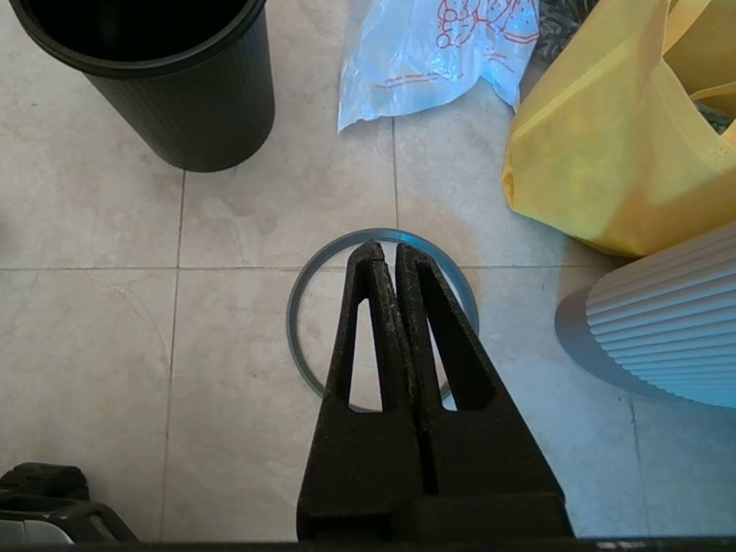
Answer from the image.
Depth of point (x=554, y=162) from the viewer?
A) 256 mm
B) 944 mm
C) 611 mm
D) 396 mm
C)
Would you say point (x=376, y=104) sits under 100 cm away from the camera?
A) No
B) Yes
B)
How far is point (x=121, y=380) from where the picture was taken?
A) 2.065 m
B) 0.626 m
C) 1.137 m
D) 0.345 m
B)
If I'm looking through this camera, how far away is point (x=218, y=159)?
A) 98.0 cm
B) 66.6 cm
B)
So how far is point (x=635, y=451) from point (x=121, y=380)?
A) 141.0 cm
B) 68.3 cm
B)
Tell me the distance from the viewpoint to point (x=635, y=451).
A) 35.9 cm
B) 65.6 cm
B)
